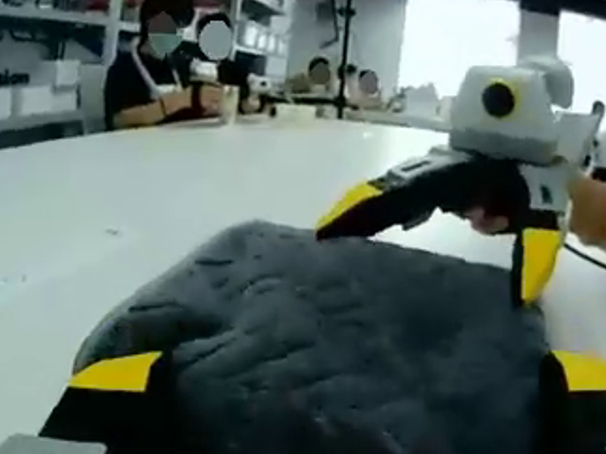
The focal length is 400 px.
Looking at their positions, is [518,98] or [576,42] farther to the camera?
[576,42]

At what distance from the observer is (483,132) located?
24.4cm

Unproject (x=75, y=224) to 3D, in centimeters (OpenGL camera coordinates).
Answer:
(-24.6, -0.3, -38.1)

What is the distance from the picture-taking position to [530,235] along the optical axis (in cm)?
18.6

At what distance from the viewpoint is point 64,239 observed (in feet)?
1.129

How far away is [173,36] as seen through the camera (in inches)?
54.76

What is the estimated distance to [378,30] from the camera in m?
5.637

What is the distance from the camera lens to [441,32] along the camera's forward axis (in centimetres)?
529.3

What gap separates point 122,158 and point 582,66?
6.475 meters

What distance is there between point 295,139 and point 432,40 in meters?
5.375

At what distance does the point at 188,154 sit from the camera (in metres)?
0.784

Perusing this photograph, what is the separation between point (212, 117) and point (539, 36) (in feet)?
18.692

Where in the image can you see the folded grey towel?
[346,383]

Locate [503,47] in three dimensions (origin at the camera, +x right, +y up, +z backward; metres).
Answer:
(3.001, 2.685, -5.019)

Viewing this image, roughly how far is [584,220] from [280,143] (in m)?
0.821

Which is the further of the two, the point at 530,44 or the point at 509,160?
the point at 530,44

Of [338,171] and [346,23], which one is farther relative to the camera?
[346,23]

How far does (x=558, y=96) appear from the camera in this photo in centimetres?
22.0
